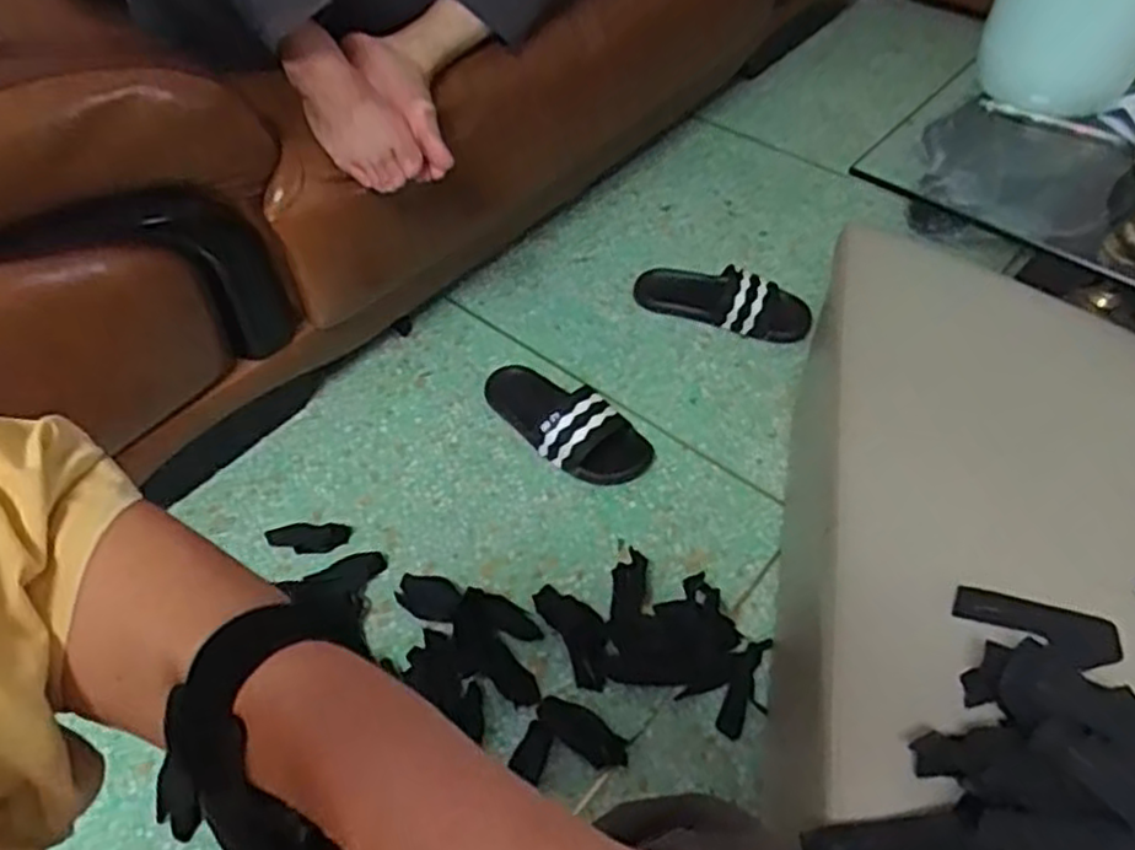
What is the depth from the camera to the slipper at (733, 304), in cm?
123.8
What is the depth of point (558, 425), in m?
1.077
